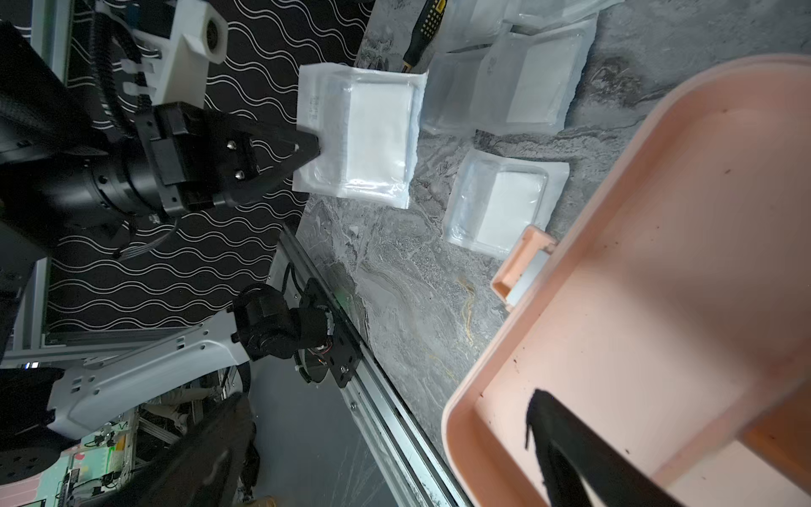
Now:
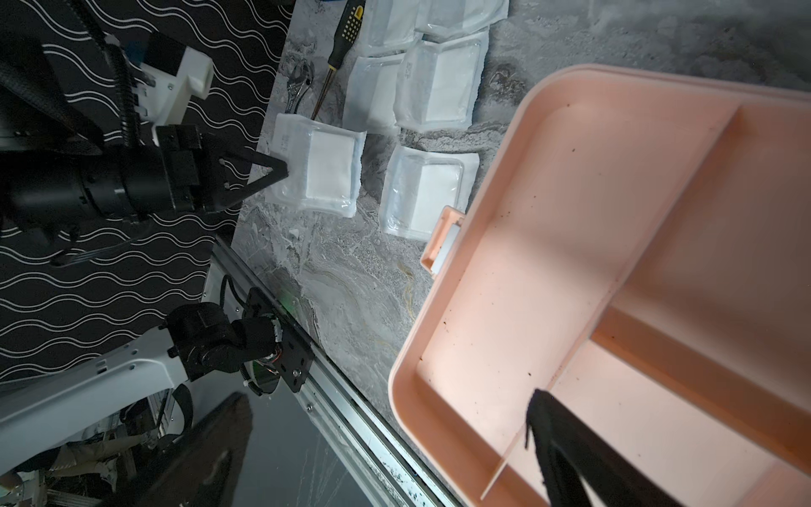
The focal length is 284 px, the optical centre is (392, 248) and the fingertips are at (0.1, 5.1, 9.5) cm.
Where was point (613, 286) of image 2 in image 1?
[781, 367]
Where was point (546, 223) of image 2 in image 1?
[673, 263]
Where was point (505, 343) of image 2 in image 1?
[595, 404]
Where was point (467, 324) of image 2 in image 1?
[544, 368]
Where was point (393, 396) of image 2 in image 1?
[446, 430]
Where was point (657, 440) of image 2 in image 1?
out of view
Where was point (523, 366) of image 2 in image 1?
[618, 438]
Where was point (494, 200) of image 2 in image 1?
[599, 226]
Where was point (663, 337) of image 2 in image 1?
out of view
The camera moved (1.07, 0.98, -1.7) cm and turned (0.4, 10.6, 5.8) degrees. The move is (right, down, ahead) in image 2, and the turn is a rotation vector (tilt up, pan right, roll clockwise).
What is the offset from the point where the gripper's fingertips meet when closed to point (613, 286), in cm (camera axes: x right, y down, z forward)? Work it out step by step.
In image 1: (781, 367)
Lens distortion: small
Without the rotation = (781, 367) rotated by (-0.4, -10.6, -5.8) degrees = (667, 316)
Disparity in x = 667 - 613 = 54 px
Pixels from centre = 667 - 392 = 275 px
Depth = (focal length * move right - pixels from centre * move ahead) / disparity = (284 * 1.07 - 275 * (-1.7)) / 54 = (303.88 - (-467.5)) / 54 = 771.38 / 54 = 14.3 cm
Right of the camera = (x - centre x) * depth / focal length = (613 - 392) * 14.3 / 284 = 11.1 cm
Down from the camera = (y - centre y) * depth / focal length = (286 - 248) * 14.3 / 284 = 1.9 cm
From the fingertips = (right, down, depth) - fingertips = (11.1, 1.9, 14.3) - (0.1, 5.1, 9.5) = (11.0, -3.2, 4.8) cm
Between the fingers? no
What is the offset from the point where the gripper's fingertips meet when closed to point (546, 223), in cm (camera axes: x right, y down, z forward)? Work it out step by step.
In image 1: (673, 263)
Lens distortion: small
Without the rotation = (673, 263) rotated by (-0.4, -10.6, -5.8) degrees = (584, 241)
Disparity in x = 584 - 546 = 38 px
Pixels from centre = 584 - 392 = 192 px
Depth = (focal length * move right - pixels from centre * move ahead) / disparity = (284 * 1.07 - 192 * (-1.7)) / 38 = (303.88 - (-326.4)) / 38 = 630.28 / 38 = 16.6 cm
Right of the camera = (x - centre x) * depth / focal length = (546 - 392) * 16.6 / 284 = 9.0 cm
Down from the camera = (y - centre y) * depth / focal length = (223 - 248) * 16.6 / 284 = -1.5 cm
From the fingertips = (right, down, depth) - fingertips = (9.0, -1.5, 16.6) - (0.1, 5.1, 9.5) = (8.9, -6.6, 7.1) cm
Between the fingers? no
